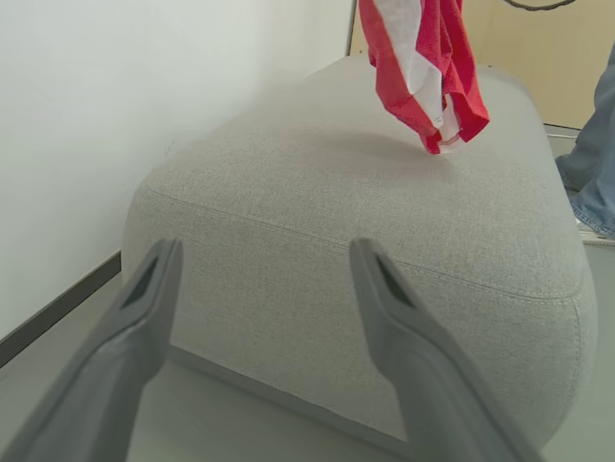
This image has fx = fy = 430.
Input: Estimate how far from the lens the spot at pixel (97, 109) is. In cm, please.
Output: roughly 70.8 centimeters
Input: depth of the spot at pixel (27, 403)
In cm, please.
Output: roughly 62.8 centimeters
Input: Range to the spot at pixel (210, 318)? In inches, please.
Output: roughly 21.2 inches
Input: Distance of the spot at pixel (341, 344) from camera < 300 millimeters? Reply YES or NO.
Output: NO
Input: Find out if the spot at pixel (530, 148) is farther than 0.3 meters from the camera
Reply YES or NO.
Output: YES
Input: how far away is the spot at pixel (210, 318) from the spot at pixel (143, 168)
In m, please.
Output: roughly 0.466 meters
